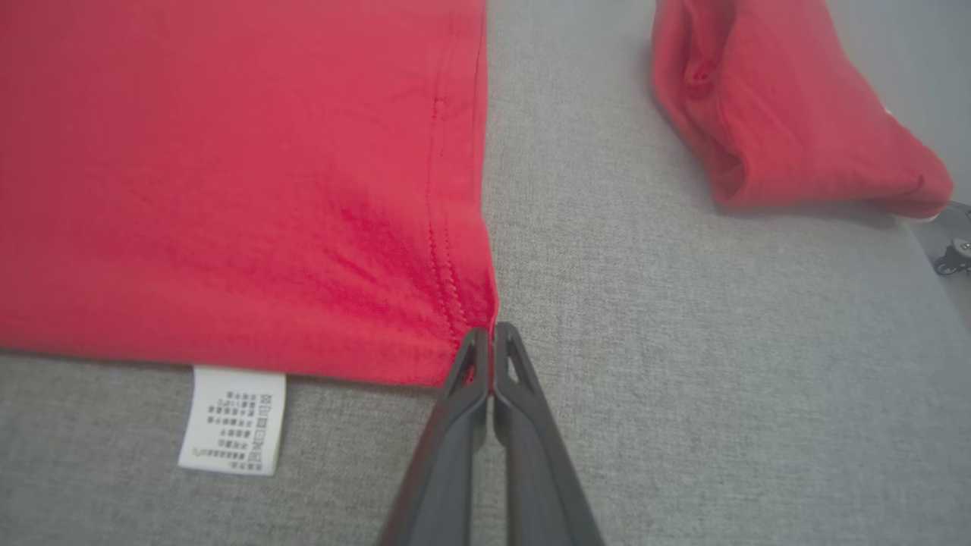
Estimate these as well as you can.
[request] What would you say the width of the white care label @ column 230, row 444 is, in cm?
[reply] 2.5
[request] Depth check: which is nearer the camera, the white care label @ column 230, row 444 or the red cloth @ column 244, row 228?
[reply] white care label
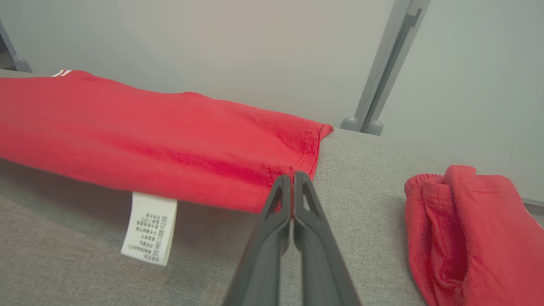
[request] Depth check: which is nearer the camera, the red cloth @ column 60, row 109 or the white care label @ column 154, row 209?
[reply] white care label
